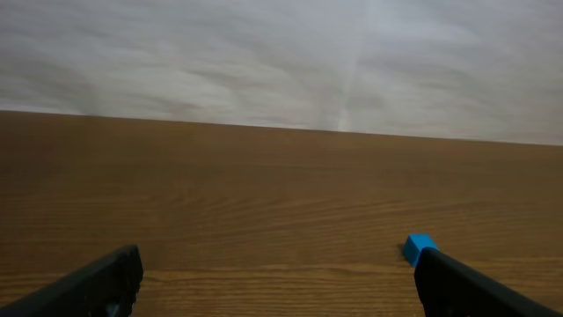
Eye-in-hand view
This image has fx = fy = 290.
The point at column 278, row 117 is 2 centimeters above the table.
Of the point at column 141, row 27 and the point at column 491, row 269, the point at column 141, row 27 is higher.
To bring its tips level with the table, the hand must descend 18 centimeters.
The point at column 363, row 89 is 11 centimeters above the table.
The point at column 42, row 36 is 15 centimeters above the table.
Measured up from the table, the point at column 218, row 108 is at 3 centimeters.
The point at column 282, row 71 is 13 centimeters above the table.
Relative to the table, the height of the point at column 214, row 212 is 0 centimeters.
